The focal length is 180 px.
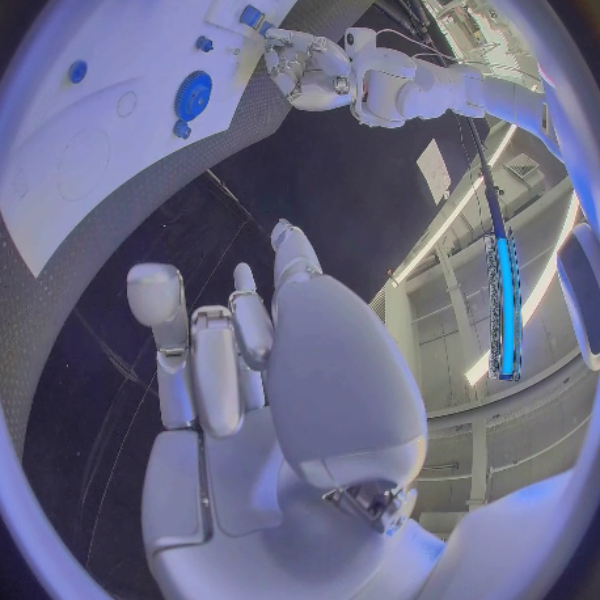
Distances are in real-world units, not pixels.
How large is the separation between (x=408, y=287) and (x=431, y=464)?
7.164 ft

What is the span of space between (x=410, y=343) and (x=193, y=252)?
2795 mm

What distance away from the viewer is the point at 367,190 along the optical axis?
926mm

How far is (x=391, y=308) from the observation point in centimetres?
215.0

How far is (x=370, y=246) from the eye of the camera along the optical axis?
1.073m

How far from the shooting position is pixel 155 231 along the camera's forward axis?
577 mm

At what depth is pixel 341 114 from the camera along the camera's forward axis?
2.430 feet

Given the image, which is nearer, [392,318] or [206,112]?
[206,112]

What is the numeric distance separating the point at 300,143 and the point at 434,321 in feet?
9.419

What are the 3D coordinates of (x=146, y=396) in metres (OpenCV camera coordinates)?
(-0.601, 0.306, 0.492)

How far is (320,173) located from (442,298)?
8.711 ft

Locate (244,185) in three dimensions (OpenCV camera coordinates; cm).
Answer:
(-31.4, -52.2, 89.1)

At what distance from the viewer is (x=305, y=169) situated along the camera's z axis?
0.878m

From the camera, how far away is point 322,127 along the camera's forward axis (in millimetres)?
776

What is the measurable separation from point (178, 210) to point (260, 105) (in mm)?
555

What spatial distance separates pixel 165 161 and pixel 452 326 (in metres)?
3.284

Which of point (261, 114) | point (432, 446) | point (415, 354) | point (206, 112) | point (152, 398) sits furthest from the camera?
point (415, 354)

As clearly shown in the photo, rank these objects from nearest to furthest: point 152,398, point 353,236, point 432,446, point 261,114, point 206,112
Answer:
point 206,112 < point 261,114 < point 152,398 < point 353,236 < point 432,446

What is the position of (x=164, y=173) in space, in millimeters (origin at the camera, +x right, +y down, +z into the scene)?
(-225, -168, 211)

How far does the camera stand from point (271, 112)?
0.429 m

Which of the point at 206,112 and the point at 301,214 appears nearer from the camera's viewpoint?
the point at 206,112

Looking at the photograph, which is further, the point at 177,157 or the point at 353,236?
the point at 353,236

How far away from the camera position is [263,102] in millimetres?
345
